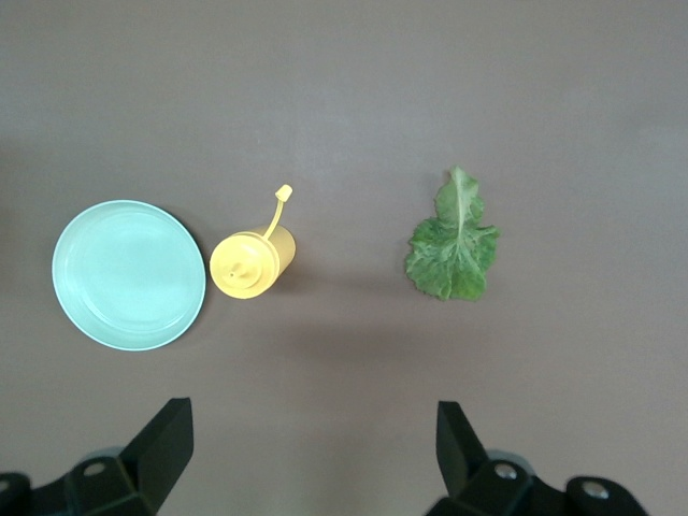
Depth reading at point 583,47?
about 51.9 centimeters
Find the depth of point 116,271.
about 55.1 centimeters
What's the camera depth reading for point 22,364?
about 57.7 centimeters
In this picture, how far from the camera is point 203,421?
about 59.0 centimeters
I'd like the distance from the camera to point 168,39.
about 51.6 centimeters
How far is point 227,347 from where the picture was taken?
about 57.4 centimeters
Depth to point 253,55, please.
about 51.9 centimeters
